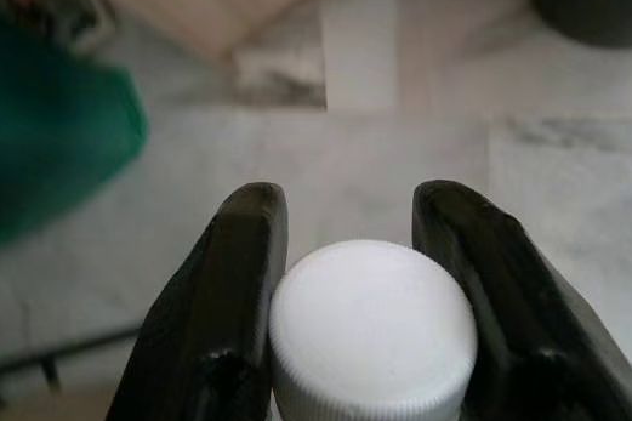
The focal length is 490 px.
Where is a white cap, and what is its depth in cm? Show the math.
Position in the image: (370, 328)
Edges: (272, 347), (477, 347)
Span in the image = 477 − 272 = 205 px
Actual span ≈ 2.6 cm
Distance = focal length × actual span / span in the image = 490 × 2.6 / 205 = 6.2 cm
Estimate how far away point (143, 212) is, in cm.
81.9
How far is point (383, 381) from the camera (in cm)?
5.8
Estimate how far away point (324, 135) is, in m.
0.751
